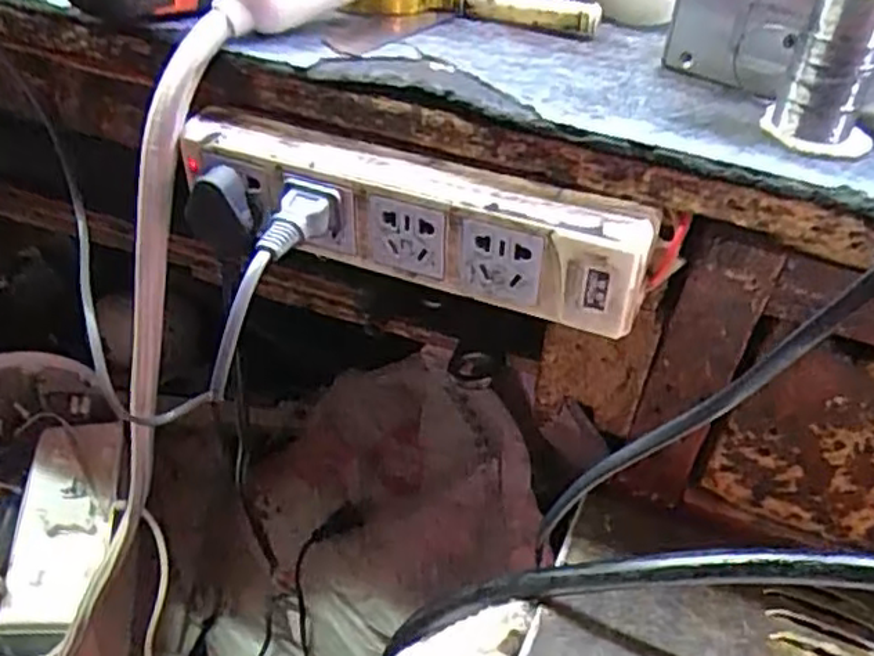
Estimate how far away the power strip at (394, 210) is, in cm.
34.6
